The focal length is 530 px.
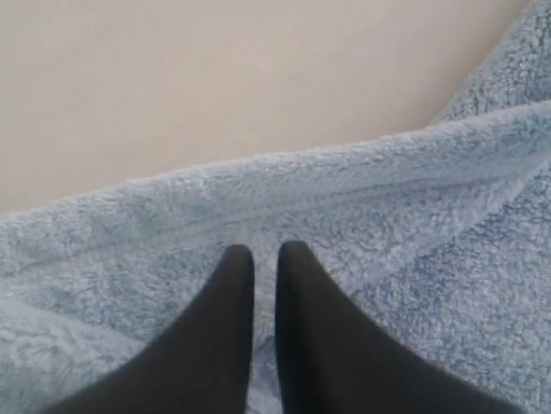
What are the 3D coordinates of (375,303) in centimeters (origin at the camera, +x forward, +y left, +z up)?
(16.8, -3.1, -3.0)

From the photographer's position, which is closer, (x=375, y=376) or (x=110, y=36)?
(x=375, y=376)

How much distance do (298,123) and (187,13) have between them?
0.06m

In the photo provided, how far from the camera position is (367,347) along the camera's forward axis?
0.07m

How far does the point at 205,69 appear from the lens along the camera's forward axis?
18.3 cm

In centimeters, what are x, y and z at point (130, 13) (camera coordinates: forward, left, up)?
(18.5, 5.2, 6.9)

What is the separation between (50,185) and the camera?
18.0 centimetres

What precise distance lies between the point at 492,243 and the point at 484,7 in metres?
0.08

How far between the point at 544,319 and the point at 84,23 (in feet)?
0.59

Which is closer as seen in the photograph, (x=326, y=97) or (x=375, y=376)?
(x=375, y=376)

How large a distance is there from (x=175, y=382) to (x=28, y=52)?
0.525 feet

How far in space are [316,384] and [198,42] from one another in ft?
0.48

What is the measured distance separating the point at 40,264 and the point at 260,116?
0.09m

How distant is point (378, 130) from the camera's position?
0.18 metres

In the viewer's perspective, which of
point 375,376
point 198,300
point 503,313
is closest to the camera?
point 375,376

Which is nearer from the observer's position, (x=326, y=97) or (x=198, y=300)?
(x=198, y=300)

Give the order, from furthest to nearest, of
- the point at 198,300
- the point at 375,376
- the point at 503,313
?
the point at 503,313, the point at 198,300, the point at 375,376

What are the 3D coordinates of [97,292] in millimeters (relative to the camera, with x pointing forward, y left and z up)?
(165, 55, -26)

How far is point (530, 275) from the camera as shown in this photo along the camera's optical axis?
169mm

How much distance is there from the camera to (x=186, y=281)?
0.17 meters

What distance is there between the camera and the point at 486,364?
16.7 centimetres

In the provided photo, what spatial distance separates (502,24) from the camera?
18.5cm

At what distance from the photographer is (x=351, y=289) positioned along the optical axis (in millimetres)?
167
